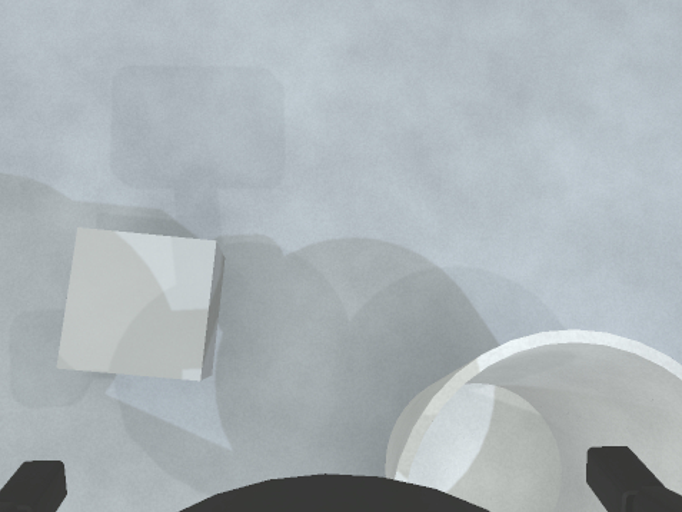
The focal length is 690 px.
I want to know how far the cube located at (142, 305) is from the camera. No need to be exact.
Around 20 cm.
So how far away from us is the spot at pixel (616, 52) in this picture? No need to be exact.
27 cm.
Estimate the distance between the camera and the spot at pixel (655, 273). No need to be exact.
It's 26 cm away.
